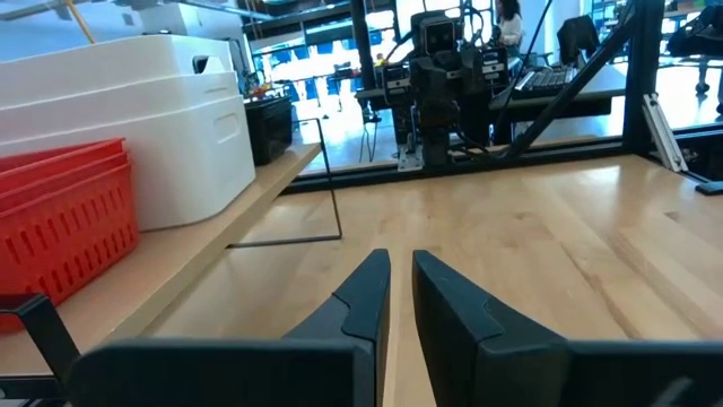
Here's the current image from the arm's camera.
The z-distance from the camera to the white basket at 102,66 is 0.242 m.
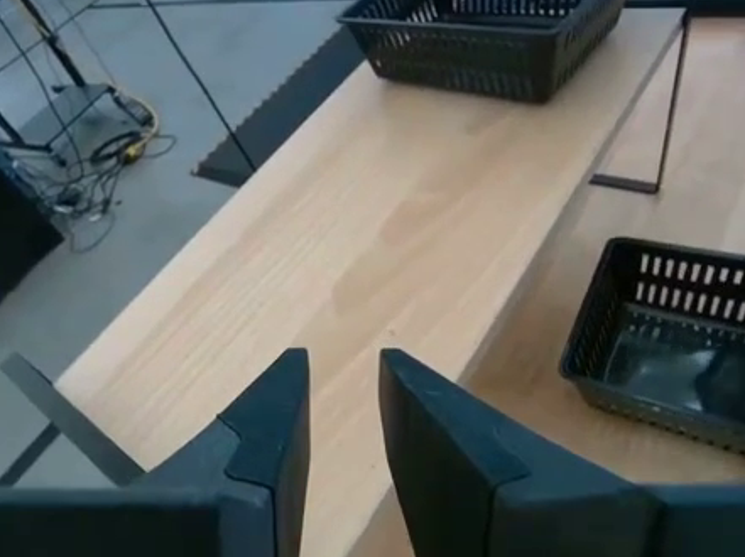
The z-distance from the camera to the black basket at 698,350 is 0.344 m.
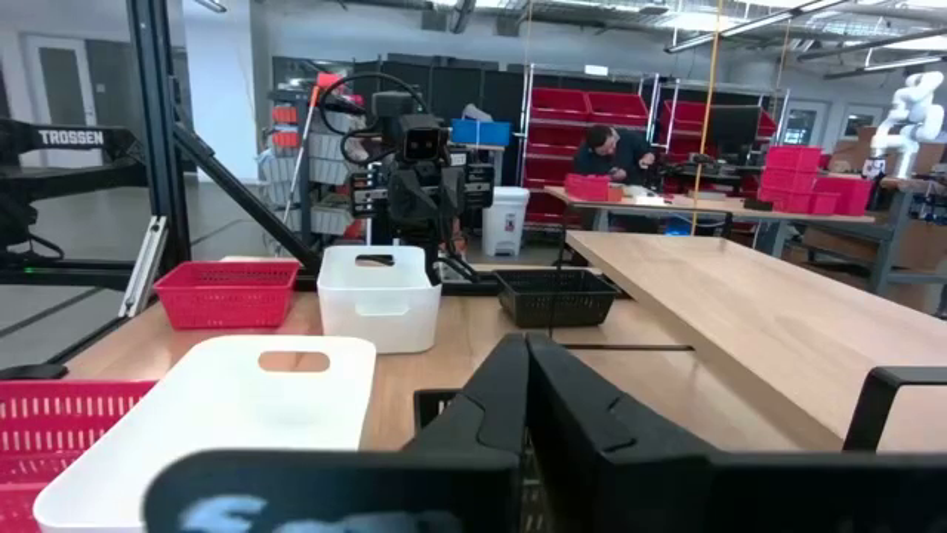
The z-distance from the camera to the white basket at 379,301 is 0.515 m.
